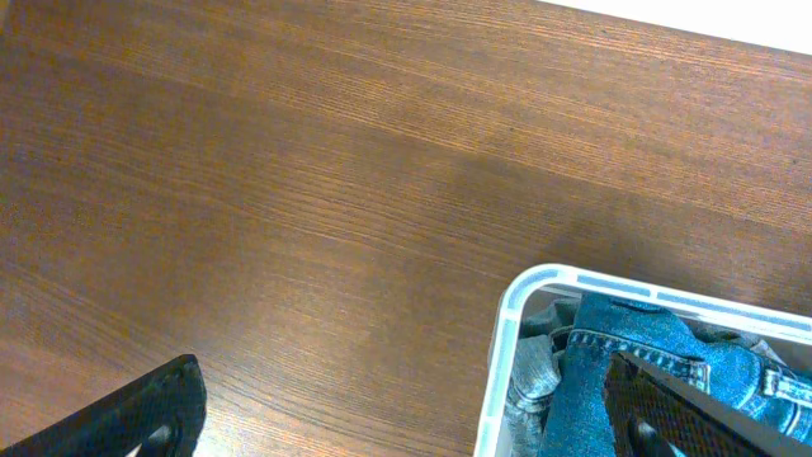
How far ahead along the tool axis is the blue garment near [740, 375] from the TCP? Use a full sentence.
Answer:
Projected onto the approach axis, the distance from the fingertips to the blue garment comes to 9.9 centimeters.
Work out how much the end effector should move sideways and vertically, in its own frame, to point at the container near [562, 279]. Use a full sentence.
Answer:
It's 8.4 centimeters right and 4.9 centimeters down in the gripper's frame.
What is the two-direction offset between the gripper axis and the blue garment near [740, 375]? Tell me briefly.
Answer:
It's 18.7 centimeters right and 10.1 centimeters down.
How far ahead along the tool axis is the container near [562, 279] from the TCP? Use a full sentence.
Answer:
Projected onto the approach axis, the distance from the fingertips to the container comes to 11.5 centimeters.
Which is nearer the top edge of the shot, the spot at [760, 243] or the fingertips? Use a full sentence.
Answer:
The spot at [760, 243] is nearer the top of the shot than the fingertips.
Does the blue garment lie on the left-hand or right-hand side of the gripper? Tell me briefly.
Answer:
The blue garment lies to the gripper's right.
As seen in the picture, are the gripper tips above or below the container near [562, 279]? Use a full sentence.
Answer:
The gripper tips appear below the container near [562, 279] in the picture.
